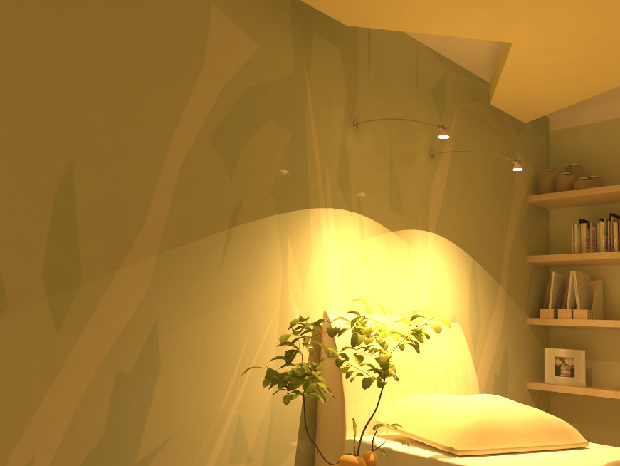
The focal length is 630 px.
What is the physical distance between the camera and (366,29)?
3152 millimetres

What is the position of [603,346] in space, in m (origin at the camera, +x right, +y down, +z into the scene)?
(1.84, 0.71, 3.98)

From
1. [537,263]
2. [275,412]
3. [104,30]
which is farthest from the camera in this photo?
[537,263]

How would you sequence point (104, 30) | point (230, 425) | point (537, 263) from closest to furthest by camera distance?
point (104, 30) → point (230, 425) → point (537, 263)

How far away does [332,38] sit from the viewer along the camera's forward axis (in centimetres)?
297

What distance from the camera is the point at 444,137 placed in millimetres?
2671

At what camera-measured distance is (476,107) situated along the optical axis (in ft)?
12.5

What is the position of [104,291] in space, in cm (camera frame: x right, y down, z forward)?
(-68, 20, 210)

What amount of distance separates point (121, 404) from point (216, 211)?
0.78 m

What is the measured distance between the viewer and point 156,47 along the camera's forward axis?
2.31m

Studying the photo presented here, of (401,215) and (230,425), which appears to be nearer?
(230,425)

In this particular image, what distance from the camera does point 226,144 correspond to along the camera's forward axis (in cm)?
249

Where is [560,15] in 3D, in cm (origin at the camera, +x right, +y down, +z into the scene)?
(104, -90, 262)

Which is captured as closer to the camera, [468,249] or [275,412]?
[275,412]

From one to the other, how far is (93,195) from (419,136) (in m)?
1.88

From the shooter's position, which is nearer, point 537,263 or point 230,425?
point 230,425

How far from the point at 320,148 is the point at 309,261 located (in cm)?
52

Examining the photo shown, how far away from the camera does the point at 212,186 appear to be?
7.99 ft

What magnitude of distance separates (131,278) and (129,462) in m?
0.61

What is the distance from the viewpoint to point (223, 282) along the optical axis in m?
2.44

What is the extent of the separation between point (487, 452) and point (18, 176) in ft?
6.13

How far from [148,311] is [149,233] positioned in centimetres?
28

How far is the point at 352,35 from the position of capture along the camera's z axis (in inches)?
121
